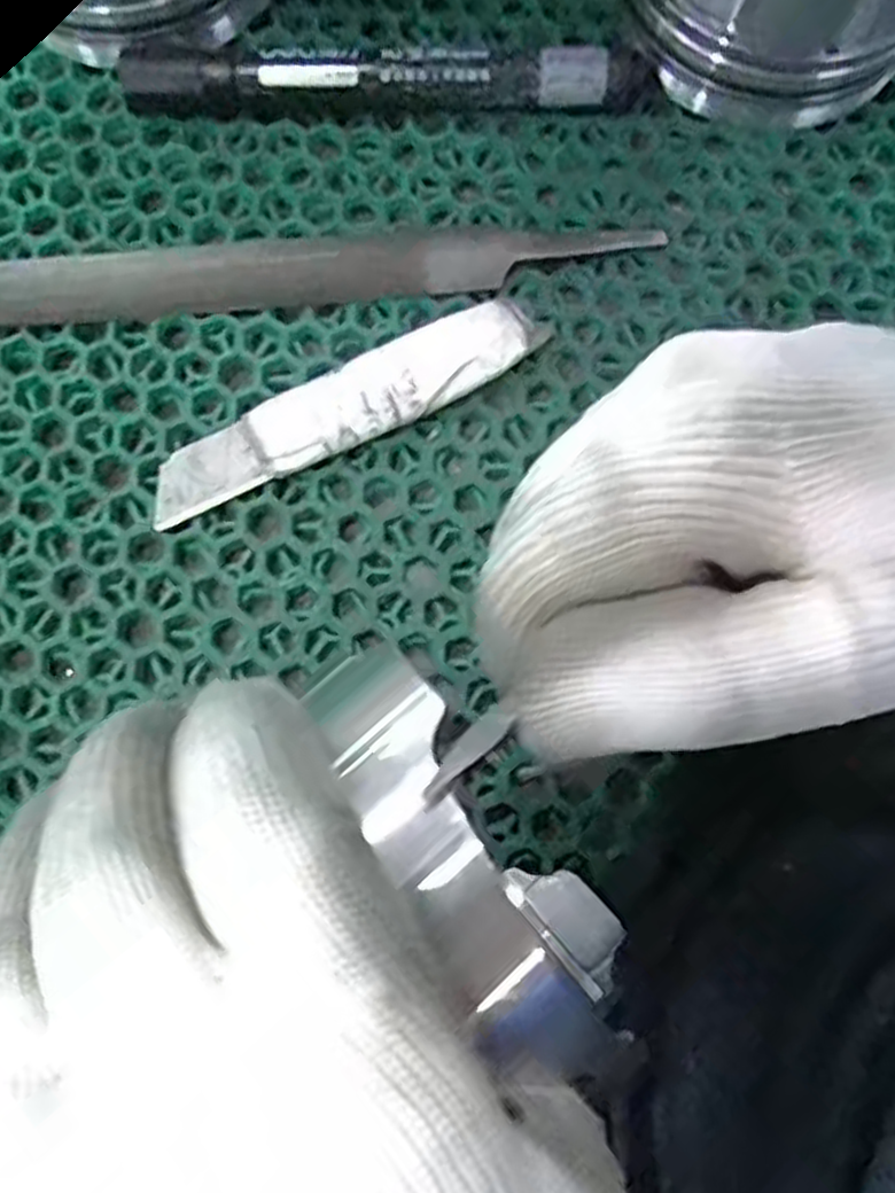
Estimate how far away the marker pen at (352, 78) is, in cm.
24.2
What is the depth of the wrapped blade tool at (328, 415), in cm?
23.0
